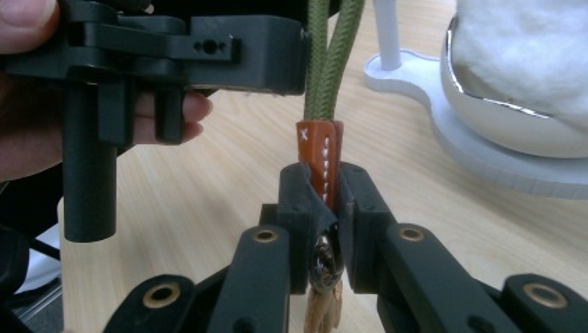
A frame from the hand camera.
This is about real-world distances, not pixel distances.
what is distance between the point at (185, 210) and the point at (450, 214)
9.0in
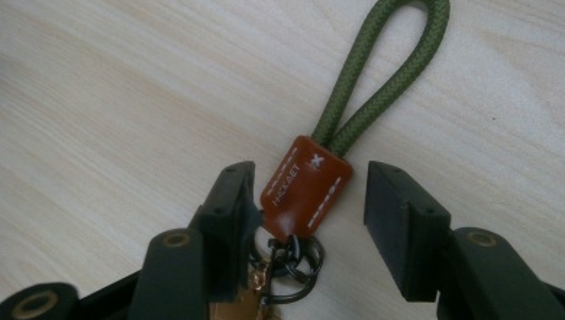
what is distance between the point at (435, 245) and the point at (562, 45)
3.5in
